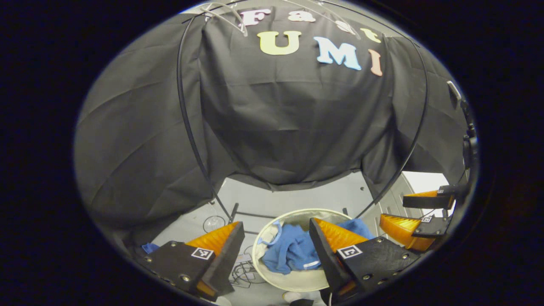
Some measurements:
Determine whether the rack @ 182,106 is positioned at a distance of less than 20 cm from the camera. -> No.
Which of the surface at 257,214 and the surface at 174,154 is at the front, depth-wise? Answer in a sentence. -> Between the surface at 174,154 and the surface at 257,214, the nearer to the camera turns out to be the surface at 174,154.
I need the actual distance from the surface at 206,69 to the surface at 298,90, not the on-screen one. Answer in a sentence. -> A straight line from the surface at 206,69 to the surface at 298,90 would be 70.3 cm long.
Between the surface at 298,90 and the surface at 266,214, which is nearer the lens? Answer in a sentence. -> In the depth comparison of the surface at 266,214 and the surface at 298,90, the closer one is the surface at 298,90.
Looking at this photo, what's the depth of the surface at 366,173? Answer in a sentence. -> From the look of it, the surface at 366,173 is 104.4 cm from the camera.
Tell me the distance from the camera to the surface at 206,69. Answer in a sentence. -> The scene depth at the surface at 206,69 is 72.9 cm.
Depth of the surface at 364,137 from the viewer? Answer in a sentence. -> From where the picture was taken, the surface at 364,137 is about 93.3 cm away.
